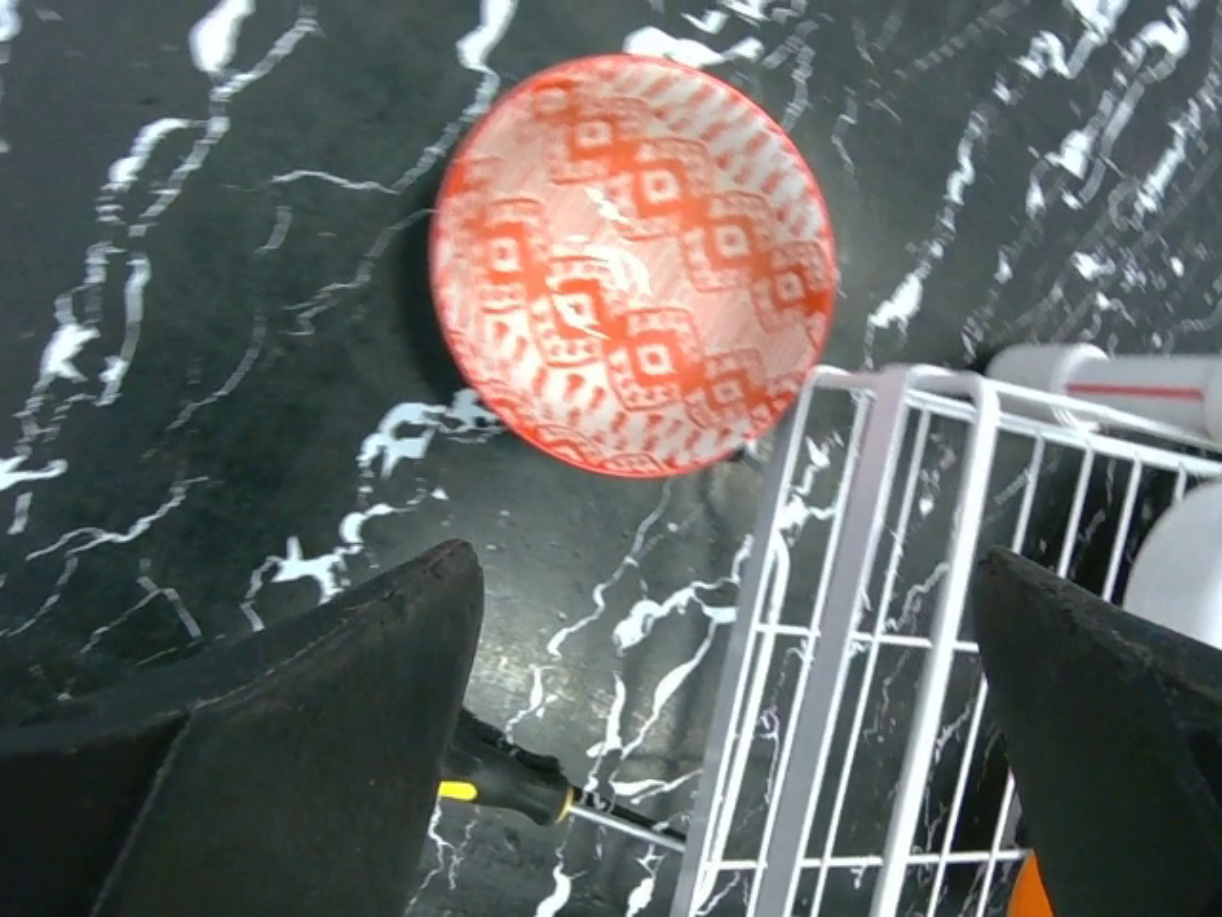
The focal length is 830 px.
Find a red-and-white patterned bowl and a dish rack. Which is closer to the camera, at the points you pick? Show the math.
Red-and-white patterned bowl: pixel (636, 249), depth ≈ 27.7 cm
Dish rack: pixel (856, 820), depth ≈ 35.6 cm
Comparison: 27.7 < 35.6
Answer: red-and-white patterned bowl
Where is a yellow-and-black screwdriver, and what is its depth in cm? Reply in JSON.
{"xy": [497, 774], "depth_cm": 27.5}
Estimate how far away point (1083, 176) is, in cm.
35.8
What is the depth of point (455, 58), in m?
0.258
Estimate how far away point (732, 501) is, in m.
0.314
